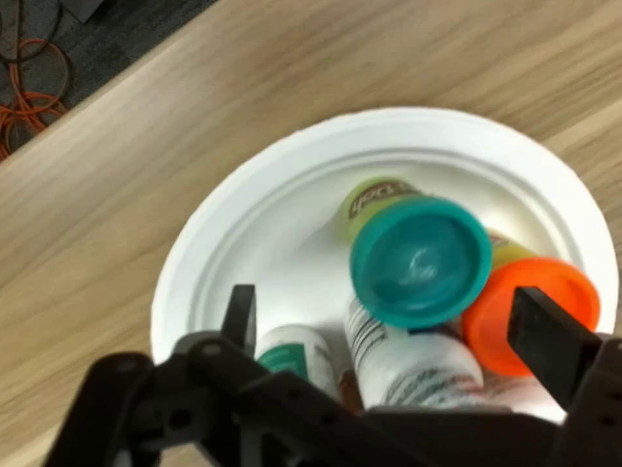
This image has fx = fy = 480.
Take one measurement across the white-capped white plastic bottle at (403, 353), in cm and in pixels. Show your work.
Real size ≈ 4.5 cm
Edges: (351, 353), (471, 353)
Size in the image = 471 − 351 = 120 px
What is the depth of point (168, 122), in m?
0.199
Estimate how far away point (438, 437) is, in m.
0.089
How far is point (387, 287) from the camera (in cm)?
17.3
